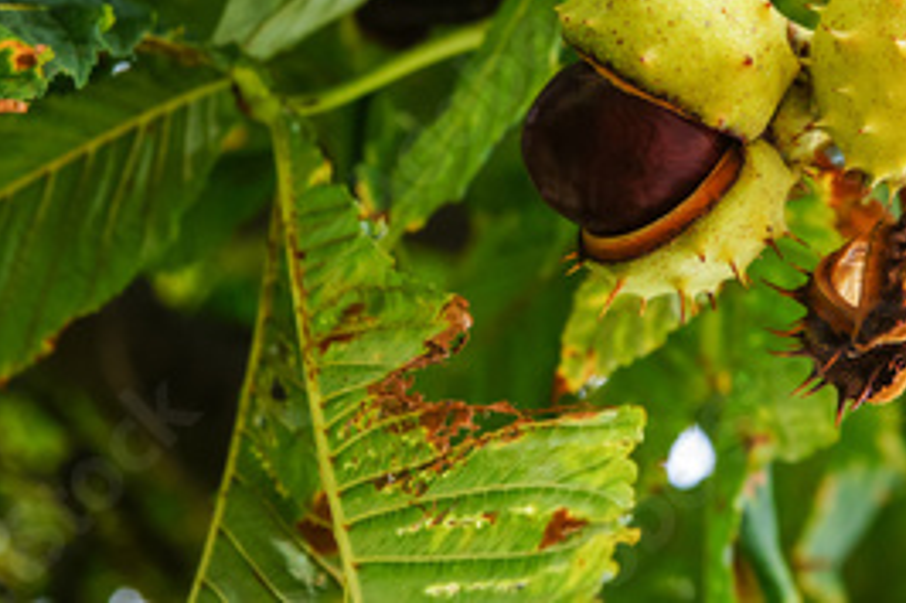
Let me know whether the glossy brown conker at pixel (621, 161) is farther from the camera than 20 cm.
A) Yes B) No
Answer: A)
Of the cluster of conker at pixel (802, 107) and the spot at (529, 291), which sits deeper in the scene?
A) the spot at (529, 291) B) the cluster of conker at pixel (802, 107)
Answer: A)
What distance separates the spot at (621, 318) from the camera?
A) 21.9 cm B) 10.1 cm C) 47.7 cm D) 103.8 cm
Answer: C)
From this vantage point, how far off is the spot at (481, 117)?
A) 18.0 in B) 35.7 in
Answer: A)
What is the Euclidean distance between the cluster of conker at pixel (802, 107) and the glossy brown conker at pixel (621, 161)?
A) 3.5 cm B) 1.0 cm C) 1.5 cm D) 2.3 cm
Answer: A)
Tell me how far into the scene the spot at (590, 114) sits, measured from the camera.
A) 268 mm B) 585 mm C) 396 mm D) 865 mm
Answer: C)
